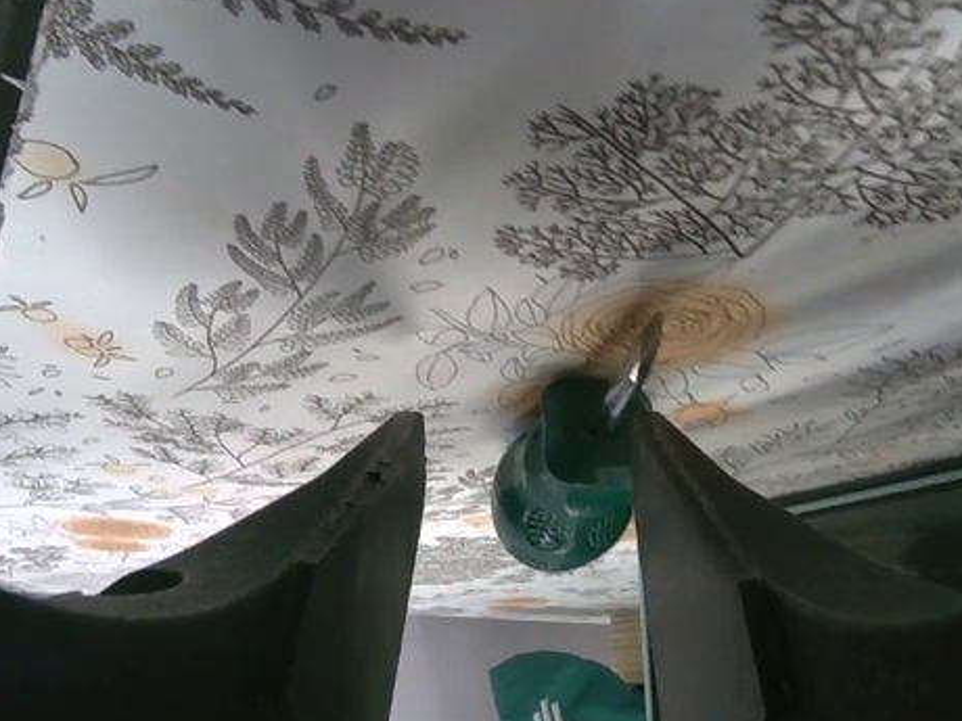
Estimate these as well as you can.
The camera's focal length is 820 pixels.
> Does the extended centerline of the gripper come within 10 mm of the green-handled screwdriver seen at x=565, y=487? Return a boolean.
false
